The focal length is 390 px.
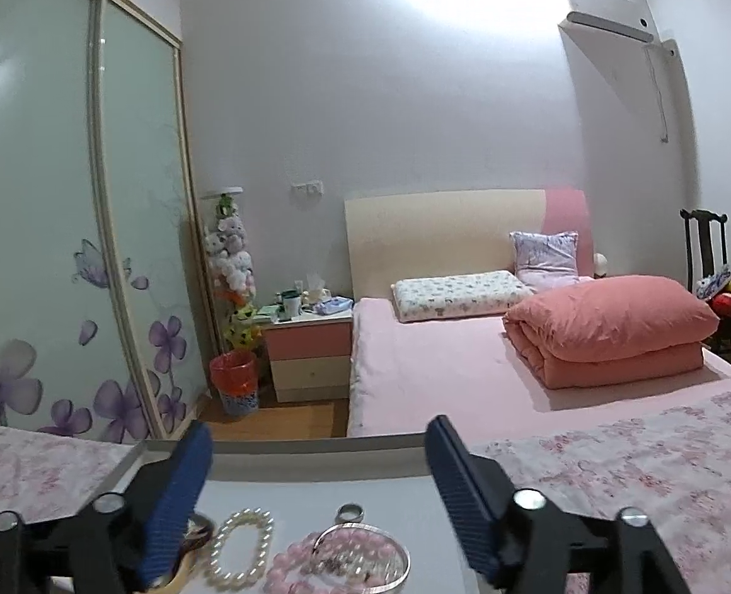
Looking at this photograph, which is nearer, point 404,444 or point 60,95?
point 404,444

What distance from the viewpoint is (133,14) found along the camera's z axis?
132.4cm

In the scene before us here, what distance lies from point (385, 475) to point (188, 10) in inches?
111.57

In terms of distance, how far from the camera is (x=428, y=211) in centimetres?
208.2

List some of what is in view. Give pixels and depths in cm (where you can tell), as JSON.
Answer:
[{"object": "red bin", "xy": [235, 382], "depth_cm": 185.6}, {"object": "pink bead bracelet", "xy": [314, 577]}, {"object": "white pearl bracelet", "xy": [242, 548]}, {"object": "silver bangle", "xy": [374, 558]}, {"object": "silver ring", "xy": [350, 512]}, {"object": "pink bed", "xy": [447, 369], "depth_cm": 126.1}]

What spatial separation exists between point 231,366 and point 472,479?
1.998 m

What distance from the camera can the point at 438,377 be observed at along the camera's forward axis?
3.973 ft

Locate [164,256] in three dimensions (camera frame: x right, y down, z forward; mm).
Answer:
(-995, -215, 1750)

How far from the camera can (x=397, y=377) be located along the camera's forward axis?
1.243m

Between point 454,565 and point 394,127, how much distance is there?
2.161 meters

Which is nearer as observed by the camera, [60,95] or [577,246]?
[60,95]

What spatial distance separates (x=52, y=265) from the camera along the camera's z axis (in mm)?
986

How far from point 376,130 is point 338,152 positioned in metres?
0.255

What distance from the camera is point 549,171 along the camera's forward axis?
6.825 ft

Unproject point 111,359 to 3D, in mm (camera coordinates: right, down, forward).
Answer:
(-988, 233, 1273)

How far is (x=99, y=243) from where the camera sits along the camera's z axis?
1.257 m

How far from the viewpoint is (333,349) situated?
75.89 inches

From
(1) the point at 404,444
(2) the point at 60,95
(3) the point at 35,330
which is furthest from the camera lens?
(2) the point at 60,95
